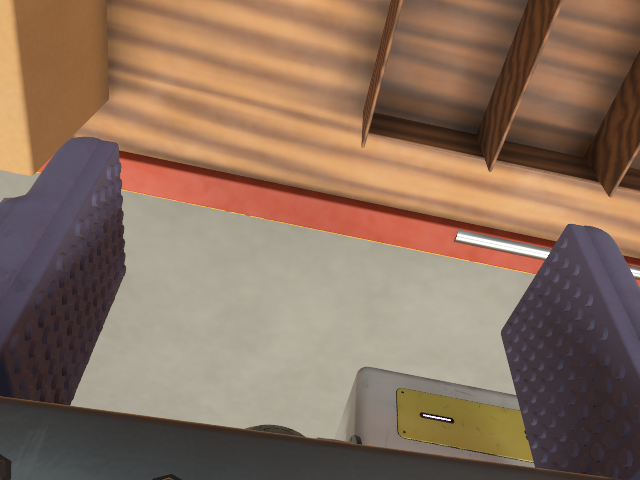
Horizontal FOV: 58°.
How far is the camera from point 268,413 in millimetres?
2187

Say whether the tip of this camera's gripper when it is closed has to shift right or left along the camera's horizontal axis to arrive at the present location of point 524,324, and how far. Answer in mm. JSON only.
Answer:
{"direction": "right", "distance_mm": 45}

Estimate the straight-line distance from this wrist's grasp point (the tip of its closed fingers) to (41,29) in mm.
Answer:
381

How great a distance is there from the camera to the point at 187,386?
2133mm

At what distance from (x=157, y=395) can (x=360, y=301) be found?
917 mm

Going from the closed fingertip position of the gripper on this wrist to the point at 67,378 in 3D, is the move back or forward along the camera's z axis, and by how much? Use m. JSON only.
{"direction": "back", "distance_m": 0.026}

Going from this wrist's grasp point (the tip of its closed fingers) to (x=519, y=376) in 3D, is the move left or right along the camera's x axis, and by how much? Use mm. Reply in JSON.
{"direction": "right", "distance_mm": 43}

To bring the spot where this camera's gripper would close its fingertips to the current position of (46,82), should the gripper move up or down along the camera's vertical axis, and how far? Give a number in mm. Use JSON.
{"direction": "up", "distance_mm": 122}

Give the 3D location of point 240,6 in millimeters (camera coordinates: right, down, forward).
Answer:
(-71, -210, 514)

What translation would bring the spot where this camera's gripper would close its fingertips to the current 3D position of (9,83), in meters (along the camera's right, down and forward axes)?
(-0.221, -0.112, 0.271)

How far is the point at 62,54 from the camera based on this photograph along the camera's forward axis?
17.89 inches

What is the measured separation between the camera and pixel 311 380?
81.01 inches

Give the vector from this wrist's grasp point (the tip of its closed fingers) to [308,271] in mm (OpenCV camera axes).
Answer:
(-39, 95, 1635)

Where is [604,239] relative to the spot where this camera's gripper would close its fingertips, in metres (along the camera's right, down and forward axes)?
(0.056, -0.002, -0.012)

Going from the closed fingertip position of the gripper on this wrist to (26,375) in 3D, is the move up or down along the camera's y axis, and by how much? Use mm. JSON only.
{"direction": "down", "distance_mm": 18}

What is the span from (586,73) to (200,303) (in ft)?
5.07

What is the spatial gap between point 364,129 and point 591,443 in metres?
0.42

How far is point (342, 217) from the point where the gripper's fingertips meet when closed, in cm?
48.9

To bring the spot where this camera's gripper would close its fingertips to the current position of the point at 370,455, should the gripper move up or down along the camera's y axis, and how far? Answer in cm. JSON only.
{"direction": "down", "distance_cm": 2.3}

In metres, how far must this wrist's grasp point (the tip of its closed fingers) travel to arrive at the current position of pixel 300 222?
0.50
